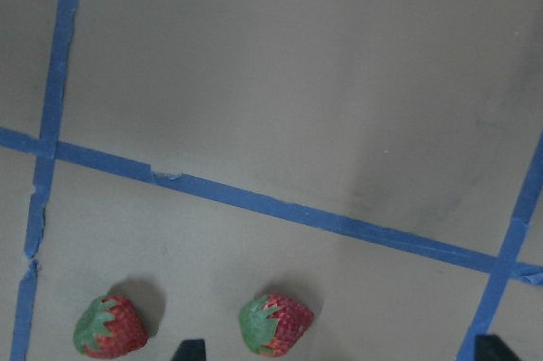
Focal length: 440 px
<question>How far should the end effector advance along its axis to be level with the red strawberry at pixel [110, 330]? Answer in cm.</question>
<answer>5.2</answer>
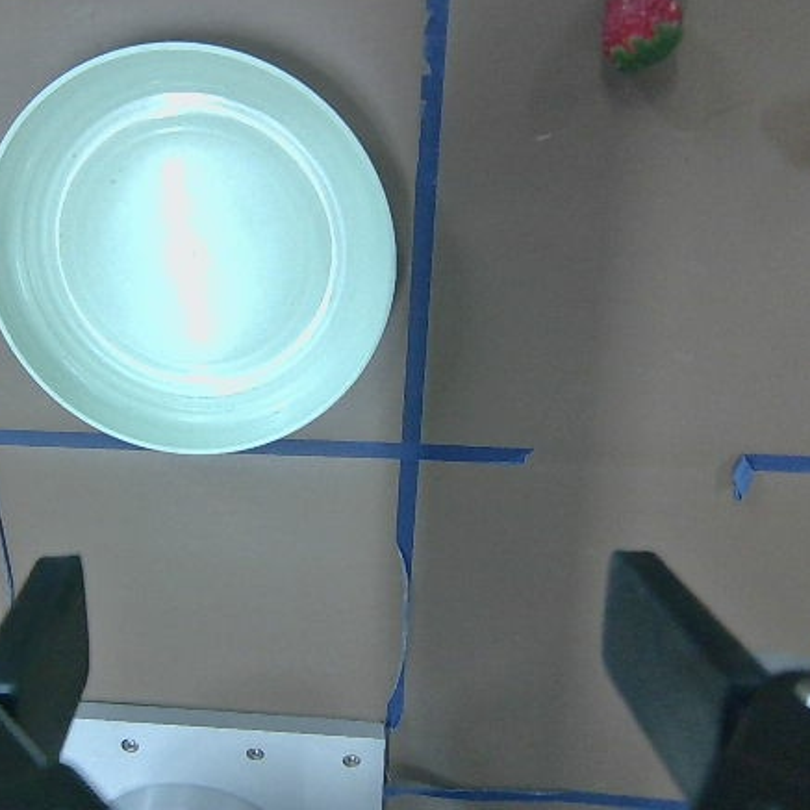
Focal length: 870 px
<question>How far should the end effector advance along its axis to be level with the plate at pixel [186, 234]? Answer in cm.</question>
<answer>27.1</answer>
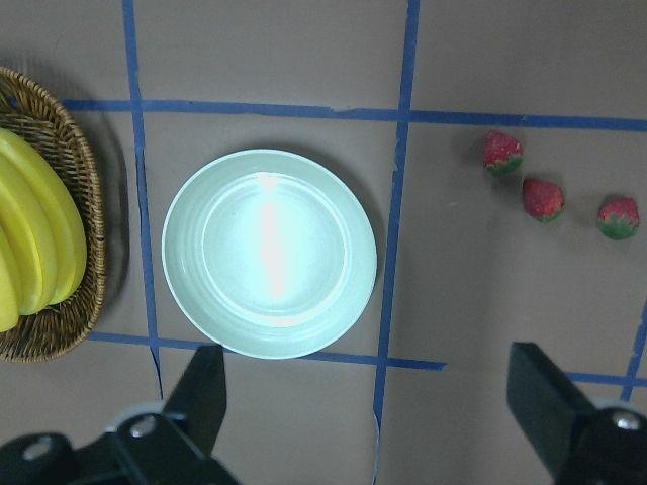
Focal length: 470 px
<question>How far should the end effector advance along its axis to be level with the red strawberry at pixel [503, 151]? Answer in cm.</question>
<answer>23.9</answer>
